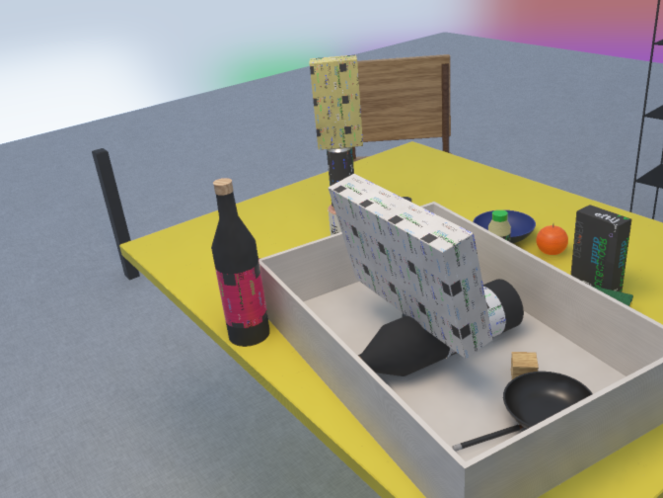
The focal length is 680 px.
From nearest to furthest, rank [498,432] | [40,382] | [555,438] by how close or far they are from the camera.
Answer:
[555,438] → [498,432] → [40,382]

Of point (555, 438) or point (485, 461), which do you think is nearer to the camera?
point (485, 461)

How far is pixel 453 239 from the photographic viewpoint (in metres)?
0.898

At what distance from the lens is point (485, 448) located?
939 millimetres

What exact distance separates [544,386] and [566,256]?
44.7cm

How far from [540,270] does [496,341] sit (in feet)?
0.466

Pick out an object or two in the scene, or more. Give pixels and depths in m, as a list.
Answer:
- pen (486, 438): 0.946 m
- box (336, 102): 1.313 m
- cube (523, 363): 1.035 m

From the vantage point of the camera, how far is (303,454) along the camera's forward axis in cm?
197.9

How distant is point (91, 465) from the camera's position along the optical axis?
79.34 inches

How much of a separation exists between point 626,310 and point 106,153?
88.30 inches

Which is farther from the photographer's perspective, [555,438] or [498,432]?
[498,432]

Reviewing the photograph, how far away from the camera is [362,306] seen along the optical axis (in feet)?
4.201

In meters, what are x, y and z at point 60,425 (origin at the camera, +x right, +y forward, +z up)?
(-0.869, 2.186, -0.566)

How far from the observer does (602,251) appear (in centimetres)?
118.4

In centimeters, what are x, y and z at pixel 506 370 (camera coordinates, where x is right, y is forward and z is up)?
(28.1, 108.1, -19.4)

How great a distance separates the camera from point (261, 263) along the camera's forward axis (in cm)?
122.2

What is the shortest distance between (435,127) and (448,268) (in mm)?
1891

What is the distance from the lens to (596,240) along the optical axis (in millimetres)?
1187
